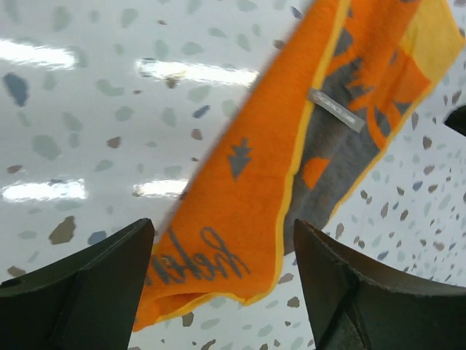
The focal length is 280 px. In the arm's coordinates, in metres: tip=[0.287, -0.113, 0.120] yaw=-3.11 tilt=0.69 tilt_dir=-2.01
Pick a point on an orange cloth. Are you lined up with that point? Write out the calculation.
Orange cloth: pixel (220, 248)
Going straight down, the gripper lands at: (181, 176)
Gap right in the image ≈ 0.031 m
Gap up in the image ≈ -0.068 m
Image right, in the arm's axes = (cos(yaw), sin(yaw)) = (cos(-3.11), sin(-3.11)) = (-1.000, -0.032)
Image up, in the arm's axes = (-sin(yaw), cos(yaw)) = (0.032, -1.000)
Move = gap right · image right + gap up · image up = 0.031 · (-1.000, -0.032) + (-0.068) · (0.032, -1.000) = (-0.033, 0.067) m
New position = tip + move = (0.287, -0.113) + (-0.033, 0.067) = (0.254, -0.046) m
Distance to move = √((-0.033)² + 0.067²) = 0.075 m
Lined up (within 0.02 m)? 0.075 ≥ 0.02, so no
